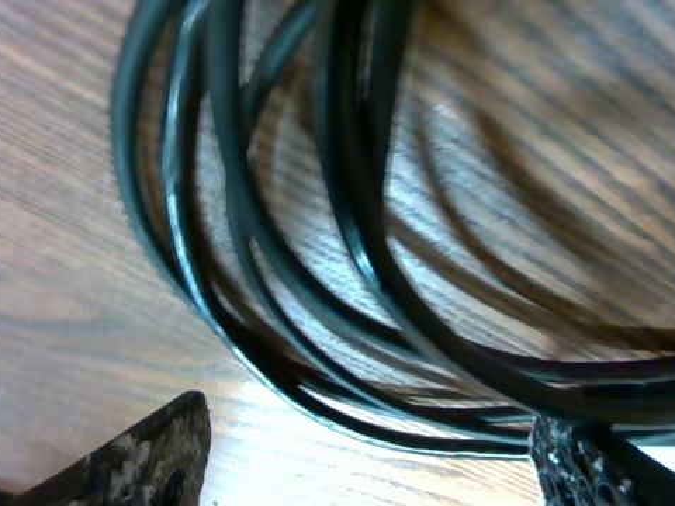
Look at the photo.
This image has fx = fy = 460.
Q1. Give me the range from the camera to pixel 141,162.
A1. 8.7 centimeters

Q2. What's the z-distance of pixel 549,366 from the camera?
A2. 9.6 centimeters

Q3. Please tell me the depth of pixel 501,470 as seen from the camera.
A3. 13.3 centimeters

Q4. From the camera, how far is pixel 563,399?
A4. 8.5 centimeters

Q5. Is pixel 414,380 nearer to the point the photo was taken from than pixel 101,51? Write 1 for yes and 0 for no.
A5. 0

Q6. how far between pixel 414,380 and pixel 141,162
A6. 7.8 centimeters

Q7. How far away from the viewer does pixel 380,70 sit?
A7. 6.5 centimeters

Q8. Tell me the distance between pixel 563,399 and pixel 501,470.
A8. 6.1 centimeters

